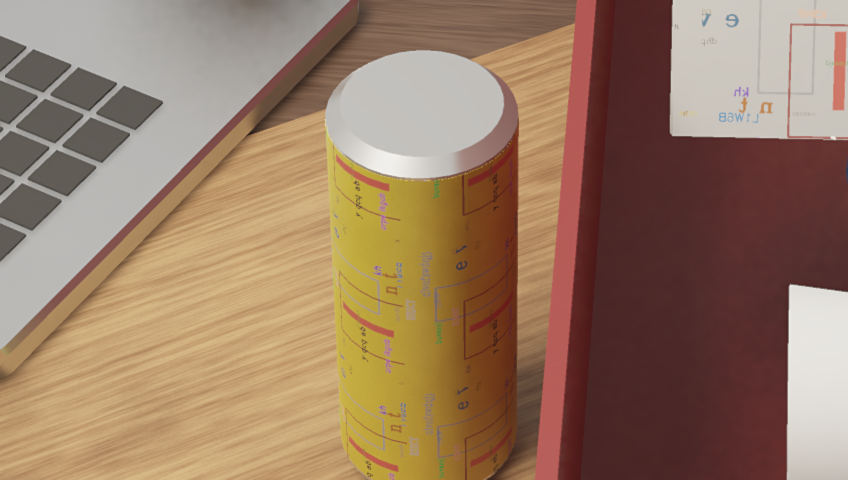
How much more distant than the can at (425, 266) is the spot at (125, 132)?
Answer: approx. 17.2 centimeters
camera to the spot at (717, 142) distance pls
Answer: approx. 103.6 centimeters
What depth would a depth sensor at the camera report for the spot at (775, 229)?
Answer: approx. 100.4 centimeters
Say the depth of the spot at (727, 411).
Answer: approx. 94.5 centimeters
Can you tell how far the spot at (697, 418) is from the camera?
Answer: approx. 94.3 centimeters
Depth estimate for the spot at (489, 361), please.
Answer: approx. 89.2 centimeters
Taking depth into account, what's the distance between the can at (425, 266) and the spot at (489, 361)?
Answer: approx. 4.8 centimeters
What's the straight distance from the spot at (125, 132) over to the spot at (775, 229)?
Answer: approx. 21.6 centimeters
